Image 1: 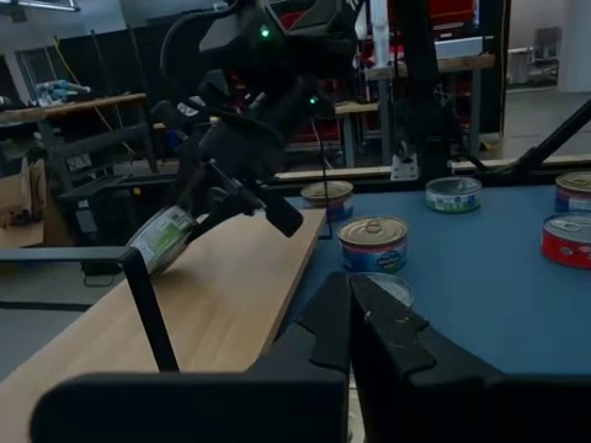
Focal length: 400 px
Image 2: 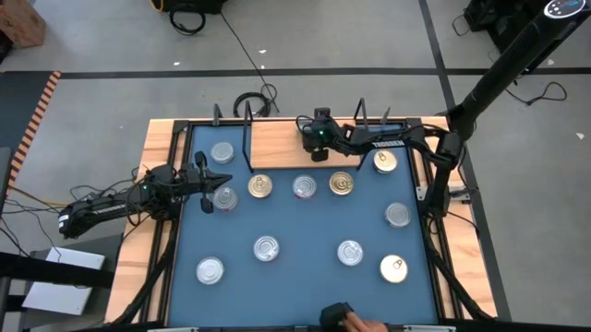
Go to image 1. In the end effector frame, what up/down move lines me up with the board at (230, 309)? down: 13.3 cm
